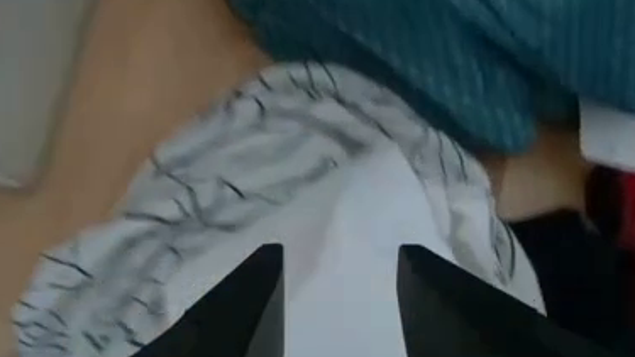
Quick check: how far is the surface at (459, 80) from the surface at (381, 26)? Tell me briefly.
roughly 1.8 inches

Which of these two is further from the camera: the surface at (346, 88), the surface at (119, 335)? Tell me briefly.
Looks like the surface at (346, 88).

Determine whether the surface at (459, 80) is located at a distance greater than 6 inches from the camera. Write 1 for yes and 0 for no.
1

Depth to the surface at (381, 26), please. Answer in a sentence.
The camera is 10.2 inches from the surface at (381, 26).

